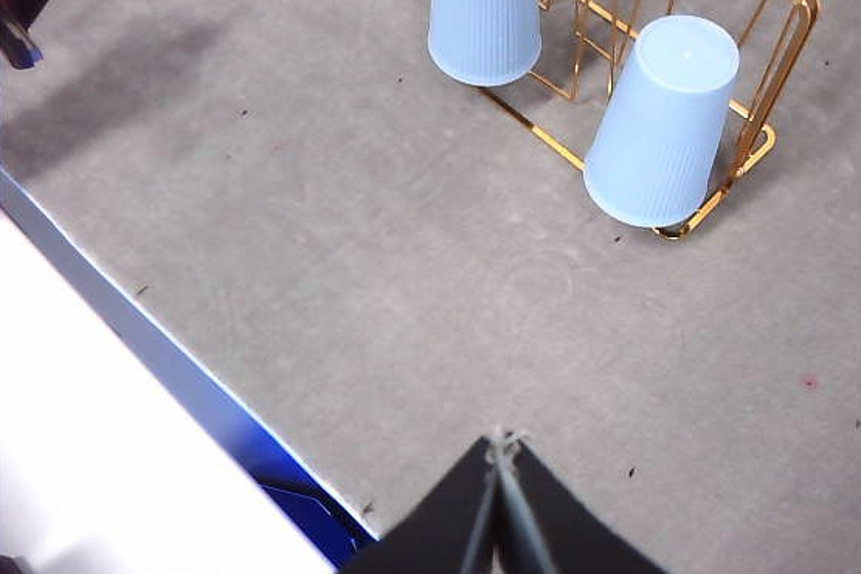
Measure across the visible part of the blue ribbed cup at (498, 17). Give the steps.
Actual size ≈ 7.3 cm
Edges: (430, 17), (539, 17)
Size in pixels = 539 - 430 = 109 px
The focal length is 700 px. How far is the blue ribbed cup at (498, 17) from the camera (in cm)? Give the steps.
Depth = focal length · actual size / size in pixels = 700 · 7.3 / 109 = 46.9 cm
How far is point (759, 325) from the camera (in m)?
0.471
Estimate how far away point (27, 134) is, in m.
0.521
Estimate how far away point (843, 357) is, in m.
0.462
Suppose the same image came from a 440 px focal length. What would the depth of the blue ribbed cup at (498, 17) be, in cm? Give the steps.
Depth = focal length · actual size / size in pixels = 440 · 7.3 / 109 = 29.5 cm
